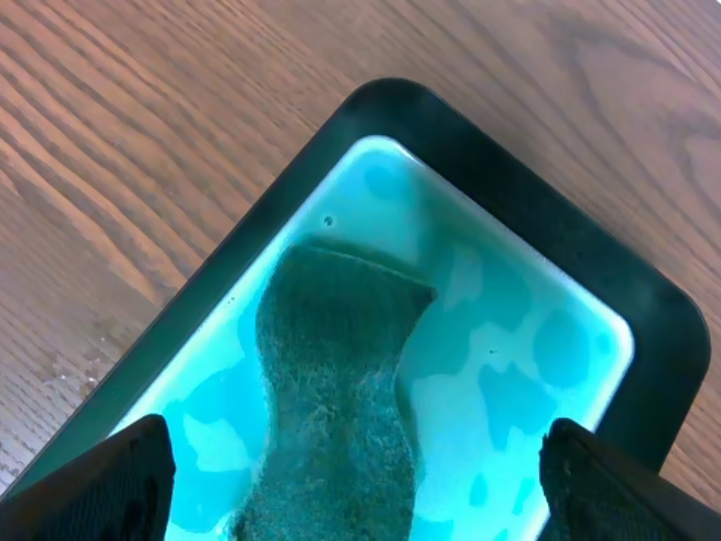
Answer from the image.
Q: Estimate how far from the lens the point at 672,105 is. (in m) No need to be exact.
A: approximately 0.28 metres
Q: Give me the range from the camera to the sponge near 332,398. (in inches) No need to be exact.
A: approximately 7 inches
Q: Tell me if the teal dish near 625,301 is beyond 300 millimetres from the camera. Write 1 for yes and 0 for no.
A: 0
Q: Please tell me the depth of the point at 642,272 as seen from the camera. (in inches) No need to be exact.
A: approximately 8 inches
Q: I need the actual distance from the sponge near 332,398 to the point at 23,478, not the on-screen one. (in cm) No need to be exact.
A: approximately 11 centimetres
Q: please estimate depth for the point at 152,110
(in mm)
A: approximately 220 millimetres
